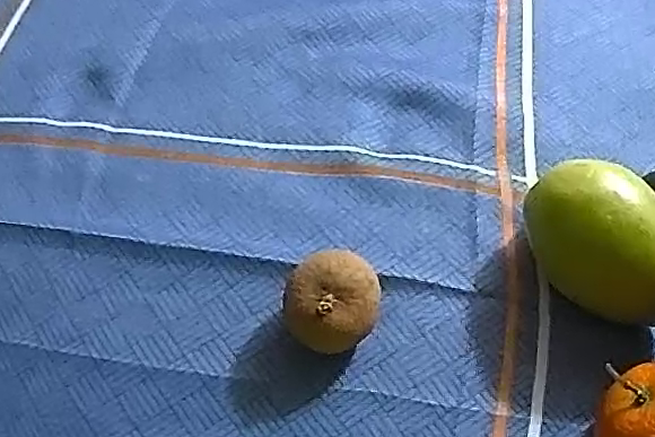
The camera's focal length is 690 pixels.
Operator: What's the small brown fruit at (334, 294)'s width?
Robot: I'd put it at 2.7 cm.
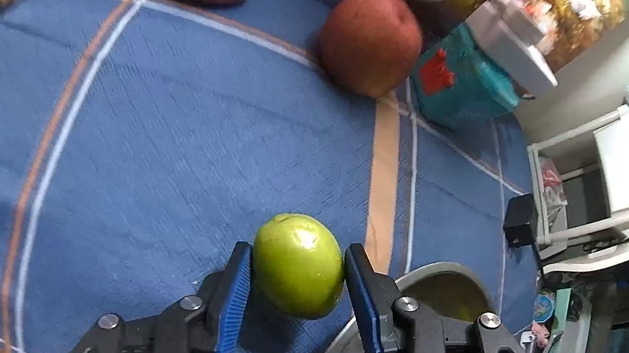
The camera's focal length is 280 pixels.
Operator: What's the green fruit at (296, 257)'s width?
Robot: I'd put it at 3.8 cm.
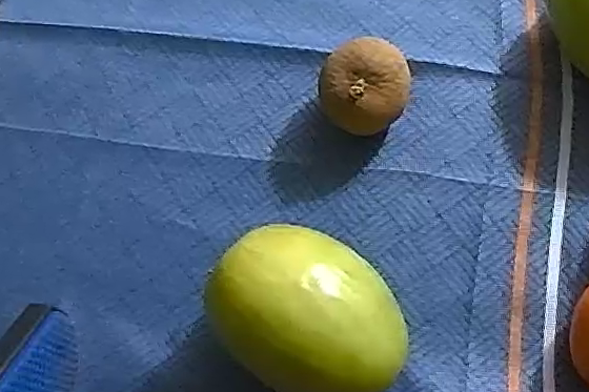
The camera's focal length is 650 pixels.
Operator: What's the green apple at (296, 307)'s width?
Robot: I'd put it at 4.9 cm.
